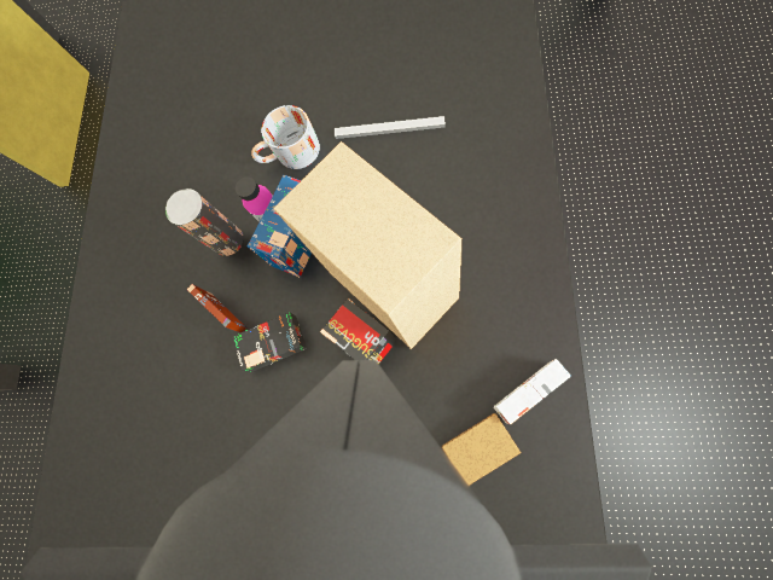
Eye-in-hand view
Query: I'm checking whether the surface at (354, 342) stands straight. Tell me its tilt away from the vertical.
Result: 90 degrees.
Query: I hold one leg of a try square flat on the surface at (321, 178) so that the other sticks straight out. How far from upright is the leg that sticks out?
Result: 0 degrees.
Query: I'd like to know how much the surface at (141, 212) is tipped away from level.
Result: 0 degrees.
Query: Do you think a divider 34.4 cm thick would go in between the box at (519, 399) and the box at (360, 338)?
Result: No.
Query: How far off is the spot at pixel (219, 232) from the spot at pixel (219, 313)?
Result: 11.9 cm.
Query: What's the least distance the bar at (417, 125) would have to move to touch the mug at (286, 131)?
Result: 2.9 cm.
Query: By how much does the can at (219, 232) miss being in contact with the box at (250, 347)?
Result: 13.7 cm.
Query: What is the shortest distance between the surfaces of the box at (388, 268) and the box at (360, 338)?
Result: 0.5 cm.
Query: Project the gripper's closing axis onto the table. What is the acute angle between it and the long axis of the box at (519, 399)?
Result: 37 degrees.
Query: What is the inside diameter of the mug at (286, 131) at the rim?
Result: 7.2 cm.
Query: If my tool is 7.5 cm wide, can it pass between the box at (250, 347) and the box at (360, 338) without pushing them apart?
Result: No.
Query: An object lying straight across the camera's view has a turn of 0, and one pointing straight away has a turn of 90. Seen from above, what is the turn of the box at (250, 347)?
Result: 22 degrees.
